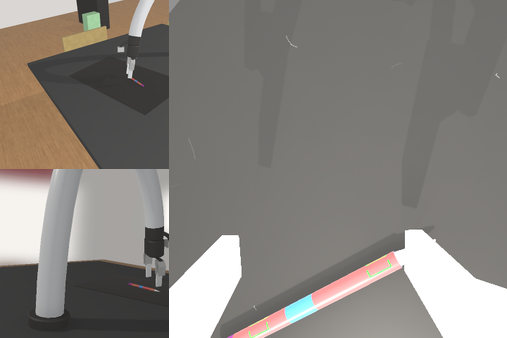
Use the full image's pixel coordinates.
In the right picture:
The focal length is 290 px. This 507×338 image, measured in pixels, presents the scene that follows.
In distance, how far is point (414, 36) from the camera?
0.149 m

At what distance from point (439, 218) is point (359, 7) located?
4.55 inches

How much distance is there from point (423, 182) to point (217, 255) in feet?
0.327

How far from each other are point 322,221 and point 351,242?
1.9 centimetres

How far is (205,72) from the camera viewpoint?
16.9 centimetres

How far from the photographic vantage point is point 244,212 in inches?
6.42

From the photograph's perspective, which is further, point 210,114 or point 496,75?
point 210,114

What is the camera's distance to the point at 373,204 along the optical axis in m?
0.151

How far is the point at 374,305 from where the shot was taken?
0.151 metres

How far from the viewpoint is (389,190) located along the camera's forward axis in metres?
0.150

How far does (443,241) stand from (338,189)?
0.058 m

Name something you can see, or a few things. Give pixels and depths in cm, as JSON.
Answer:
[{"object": "pen", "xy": [324, 296], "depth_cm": 14.6}]

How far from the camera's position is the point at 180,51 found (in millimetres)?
172

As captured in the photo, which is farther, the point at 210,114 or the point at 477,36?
the point at 210,114

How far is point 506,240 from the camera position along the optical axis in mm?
141

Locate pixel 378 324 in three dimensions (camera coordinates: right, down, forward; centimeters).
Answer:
(2.0, 7.9, 15.0)

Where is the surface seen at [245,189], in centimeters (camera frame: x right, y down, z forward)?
(-5.2, 1.2, 16.3)
